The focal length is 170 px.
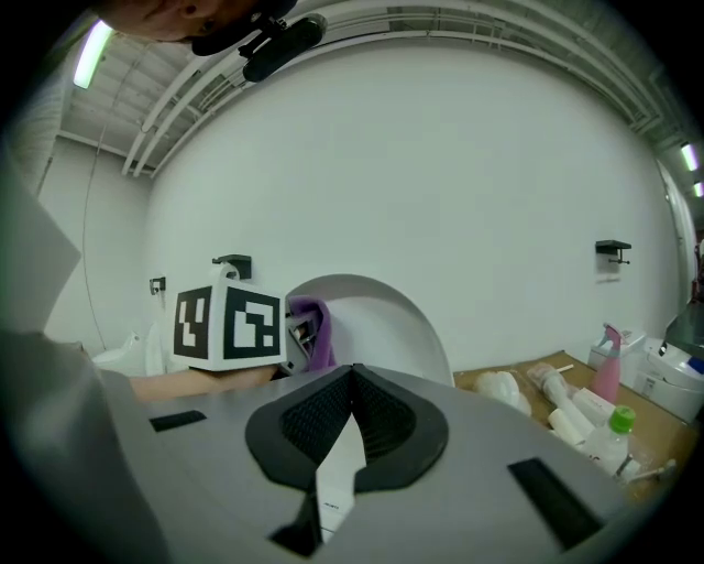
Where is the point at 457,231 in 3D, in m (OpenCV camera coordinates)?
(0.319, -0.164, 0.455)

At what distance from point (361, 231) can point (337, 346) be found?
14.83 inches

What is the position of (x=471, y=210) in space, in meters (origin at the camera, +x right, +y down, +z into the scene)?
(0.373, -0.235, 0.440)

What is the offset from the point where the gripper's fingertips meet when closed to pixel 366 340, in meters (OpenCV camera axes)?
(0.028, 0.038, 0.155)

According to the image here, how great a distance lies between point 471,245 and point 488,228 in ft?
0.288

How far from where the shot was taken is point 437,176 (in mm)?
460

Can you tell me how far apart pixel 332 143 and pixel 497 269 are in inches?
29.53

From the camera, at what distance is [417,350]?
0.749ft

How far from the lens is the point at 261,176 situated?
24.61 inches

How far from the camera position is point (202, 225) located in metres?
0.740

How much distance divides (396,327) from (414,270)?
29.3 centimetres

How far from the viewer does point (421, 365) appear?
223 mm

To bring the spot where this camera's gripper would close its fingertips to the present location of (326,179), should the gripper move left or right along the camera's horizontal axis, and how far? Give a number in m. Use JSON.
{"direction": "left", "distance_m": 0.096}

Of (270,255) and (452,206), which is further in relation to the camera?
(270,255)

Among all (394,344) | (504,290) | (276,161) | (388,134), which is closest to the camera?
(394,344)

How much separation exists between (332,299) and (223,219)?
2.713 feet

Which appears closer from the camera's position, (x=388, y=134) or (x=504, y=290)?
(x=504, y=290)

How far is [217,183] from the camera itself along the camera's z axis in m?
0.712

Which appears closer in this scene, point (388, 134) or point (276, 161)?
point (388, 134)

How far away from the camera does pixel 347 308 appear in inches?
10.82

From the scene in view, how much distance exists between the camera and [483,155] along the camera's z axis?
41.3 cm

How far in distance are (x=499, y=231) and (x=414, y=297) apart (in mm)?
360

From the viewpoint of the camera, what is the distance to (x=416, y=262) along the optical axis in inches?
19.21

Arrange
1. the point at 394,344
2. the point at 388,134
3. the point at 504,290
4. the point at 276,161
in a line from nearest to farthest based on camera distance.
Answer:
the point at 394,344
the point at 504,290
the point at 388,134
the point at 276,161

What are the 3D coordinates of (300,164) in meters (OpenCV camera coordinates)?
(-0.217, -0.490, 0.575)

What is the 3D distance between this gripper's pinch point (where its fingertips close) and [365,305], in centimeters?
16.1

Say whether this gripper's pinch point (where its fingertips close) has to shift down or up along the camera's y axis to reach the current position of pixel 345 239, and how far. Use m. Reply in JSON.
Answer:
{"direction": "up", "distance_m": 0.202}
